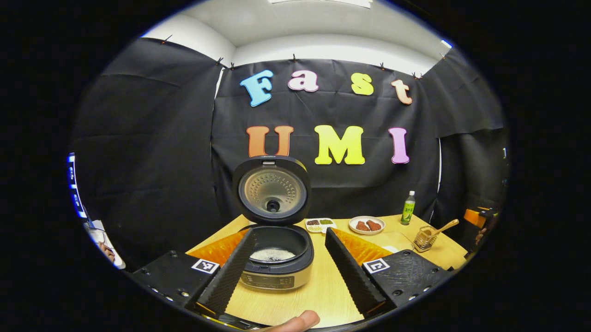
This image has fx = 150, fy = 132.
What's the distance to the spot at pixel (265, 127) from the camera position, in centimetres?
95.5 centimetres
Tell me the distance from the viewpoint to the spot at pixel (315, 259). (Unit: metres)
0.425 metres
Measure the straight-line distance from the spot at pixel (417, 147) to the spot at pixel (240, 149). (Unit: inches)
52.7 inches
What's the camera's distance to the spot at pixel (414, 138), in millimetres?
841 millimetres
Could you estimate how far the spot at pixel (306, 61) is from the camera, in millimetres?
891 millimetres
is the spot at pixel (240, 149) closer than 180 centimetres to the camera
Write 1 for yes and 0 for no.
1
